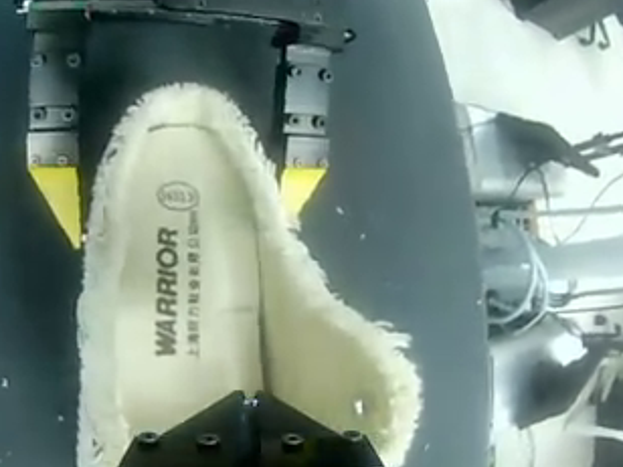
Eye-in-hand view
Operator: whats closer to the camera point x=134, y=152 or point x=371, y=245
Robot: Going with point x=134, y=152.
Operator: Give an estimate of the distance between point x=492, y=184 and point x=371, y=245.
Robot: Estimated: 72.4 centimeters.
Operator: Find the distance between point x=381, y=87 and point x=134, y=152.
Robot: Approximately 18.1 centimeters.
